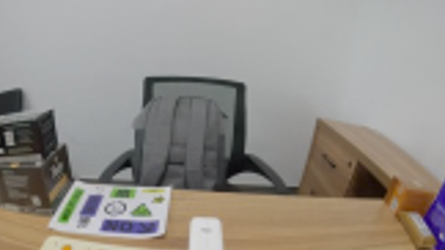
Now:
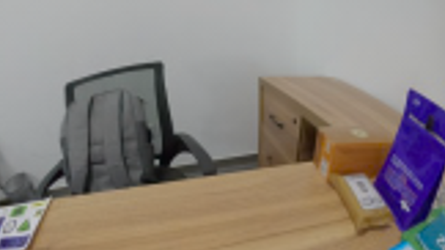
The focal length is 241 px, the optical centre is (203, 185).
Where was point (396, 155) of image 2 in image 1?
[439, 202]
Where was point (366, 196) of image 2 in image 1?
[422, 227]
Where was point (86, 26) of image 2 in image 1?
[161, 25]
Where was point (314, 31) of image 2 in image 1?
[364, 84]
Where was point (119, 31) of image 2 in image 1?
[192, 40]
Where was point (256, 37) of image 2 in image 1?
[313, 78]
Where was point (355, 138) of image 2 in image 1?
[416, 187]
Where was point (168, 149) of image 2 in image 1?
[234, 166]
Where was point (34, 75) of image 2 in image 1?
[94, 59]
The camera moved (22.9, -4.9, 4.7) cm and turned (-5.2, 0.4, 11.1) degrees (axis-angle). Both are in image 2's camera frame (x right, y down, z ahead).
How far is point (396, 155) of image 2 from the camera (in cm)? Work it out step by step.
Same point in image 1: (439, 202)
Lens distortion: too large to triangulate
Estimated depth: about 28.7 cm
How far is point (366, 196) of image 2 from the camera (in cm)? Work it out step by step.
Same point in image 1: (422, 227)
Lens distortion: too large to triangulate
Estimated depth: about 29.2 cm
